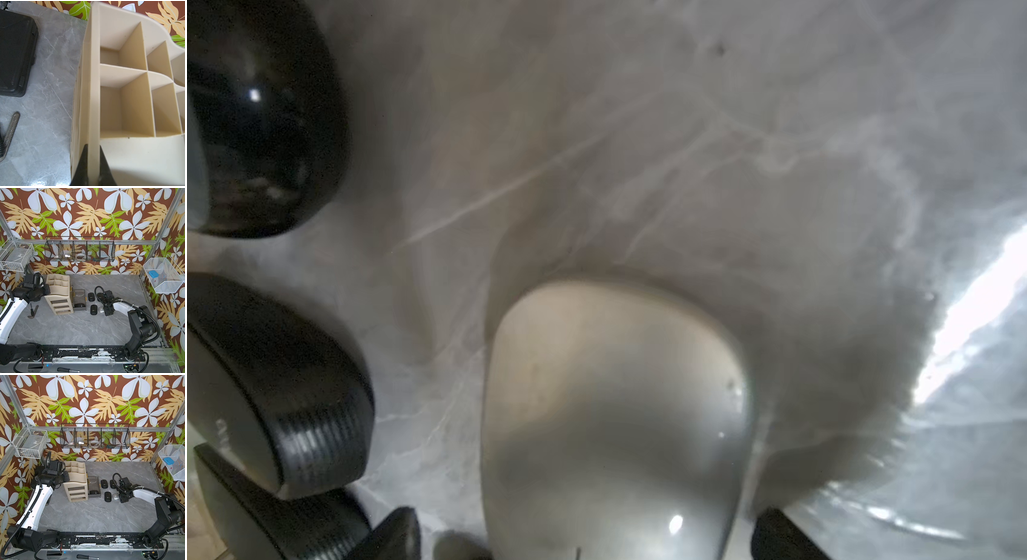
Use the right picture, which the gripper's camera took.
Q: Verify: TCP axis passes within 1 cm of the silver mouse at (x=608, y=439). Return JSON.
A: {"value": false}
